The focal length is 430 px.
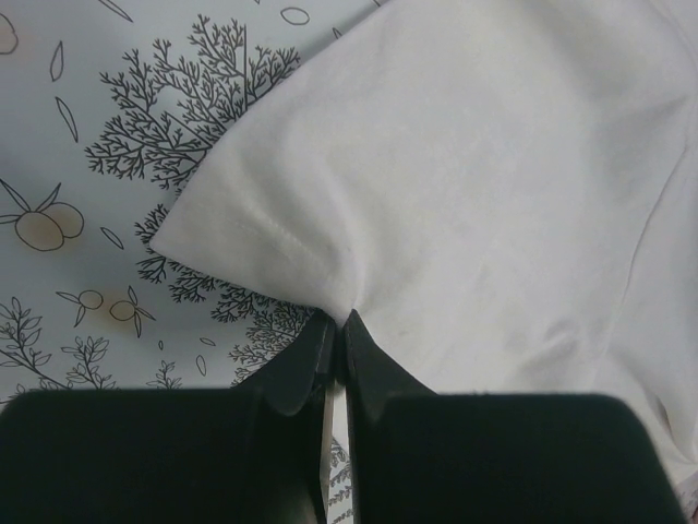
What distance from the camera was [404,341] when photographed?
17.1 centimetres

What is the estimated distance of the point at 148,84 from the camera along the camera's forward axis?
3.98 inches

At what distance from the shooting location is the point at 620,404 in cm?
3.3

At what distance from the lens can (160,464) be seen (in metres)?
0.030

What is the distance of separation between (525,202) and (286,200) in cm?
10.2

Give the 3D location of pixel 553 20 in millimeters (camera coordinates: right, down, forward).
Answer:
(70, -80, 138)

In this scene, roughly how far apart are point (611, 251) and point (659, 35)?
0.094 metres

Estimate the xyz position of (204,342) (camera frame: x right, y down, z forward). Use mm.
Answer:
(-45, 25, 140)

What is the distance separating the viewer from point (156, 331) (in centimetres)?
13.1

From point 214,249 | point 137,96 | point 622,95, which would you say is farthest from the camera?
point 622,95

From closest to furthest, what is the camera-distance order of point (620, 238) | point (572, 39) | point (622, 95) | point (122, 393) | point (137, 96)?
point (122, 393) < point (137, 96) < point (572, 39) < point (622, 95) < point (620, 238)

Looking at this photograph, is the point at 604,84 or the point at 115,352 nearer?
the point at 115,352

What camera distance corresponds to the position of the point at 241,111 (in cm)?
11.3

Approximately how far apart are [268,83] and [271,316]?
7.4 cm

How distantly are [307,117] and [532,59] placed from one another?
0.083 metres

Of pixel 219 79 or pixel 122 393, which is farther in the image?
pixel 219 79

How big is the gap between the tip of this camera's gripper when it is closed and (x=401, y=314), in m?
0.029

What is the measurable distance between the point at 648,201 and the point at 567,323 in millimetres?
69

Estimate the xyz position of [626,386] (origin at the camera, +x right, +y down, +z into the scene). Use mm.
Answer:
(182, 77, 268)

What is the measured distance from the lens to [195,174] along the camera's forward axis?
0.113m

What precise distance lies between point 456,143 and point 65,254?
12.2 centimetres

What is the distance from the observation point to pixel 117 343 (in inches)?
5.02

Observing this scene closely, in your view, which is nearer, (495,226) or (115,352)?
(115,352)

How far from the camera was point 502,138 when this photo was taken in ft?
0.499

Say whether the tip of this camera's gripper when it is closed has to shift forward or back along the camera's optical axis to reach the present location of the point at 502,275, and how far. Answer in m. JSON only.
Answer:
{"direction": "forward", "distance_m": 0.034}

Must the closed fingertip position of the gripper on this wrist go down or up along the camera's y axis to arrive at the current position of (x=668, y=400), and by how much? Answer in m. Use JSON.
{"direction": "down", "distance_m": 0.075}

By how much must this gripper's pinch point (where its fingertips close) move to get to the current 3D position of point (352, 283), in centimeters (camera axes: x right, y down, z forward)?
(0.6, -1.2, -0.6)
